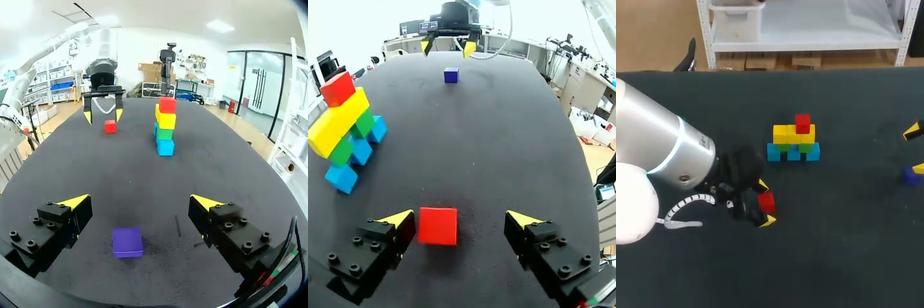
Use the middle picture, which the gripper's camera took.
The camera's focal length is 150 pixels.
How far are the purple cube at (450,73) and pixel (534,125) from each other?

21.2 cm

How far are the table at (507,142) and the loose red cube at (438,226) from each other?

14.7 cm

How far are pixel (457,33) and pixel (488,144) from each other?

30.1 cm

How far are pixel (502,135) and pixel (527,211) from each other?

11.4 cm

How far are pixel (423,96) and pixel (521,112) from each other?

19.8 cm

Camera distance of pixel (488,144)?

Somewhere near 19.7 cm.

I want to know how far the loose red cube at (438,226) is from the camera.

Roughly 10.3 cm.

which one is more distant the table at (507,142) or the purple cube at (450,73)

Probably the purple cube.

